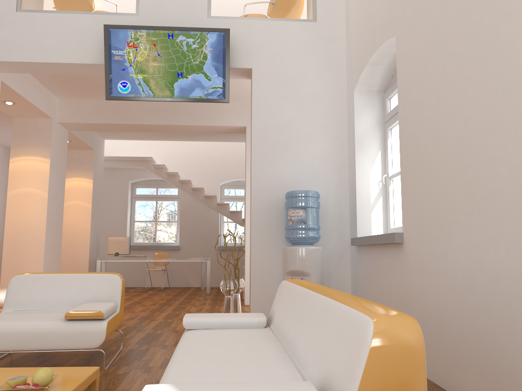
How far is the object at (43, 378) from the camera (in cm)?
228.5
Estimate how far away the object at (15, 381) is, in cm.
224.3
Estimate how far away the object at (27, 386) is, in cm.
219.0
